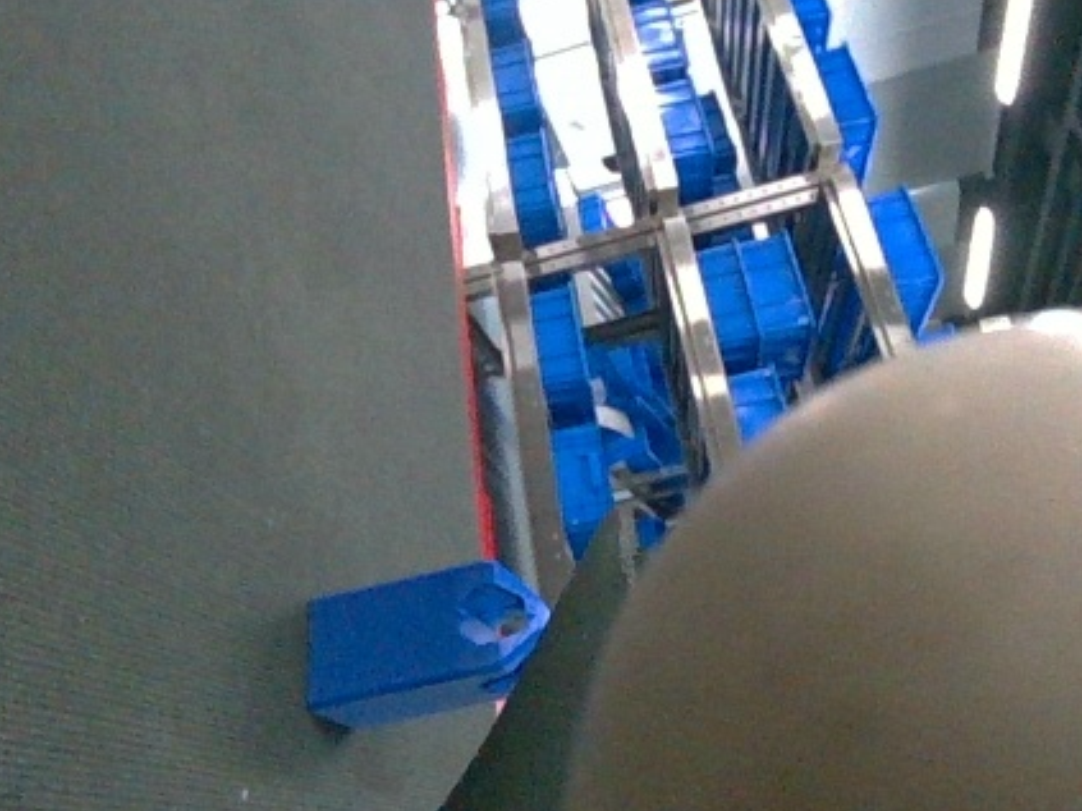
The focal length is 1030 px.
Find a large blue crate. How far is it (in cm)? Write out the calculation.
Position in the image: (436, 643)
Opposite edges: (410, 579), (439, 709)
Apparent size = √((439 − 410)² + (709 − 579)²) = 133 px
True size ≈ 5.5 cm
Distance from the camera = focal length × true size ÷ apparent size = 1030 × 5.5 ÷ 133 = 42.6 cm
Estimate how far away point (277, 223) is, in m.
0.540
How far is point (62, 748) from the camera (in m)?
0.291
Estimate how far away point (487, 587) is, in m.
0.416
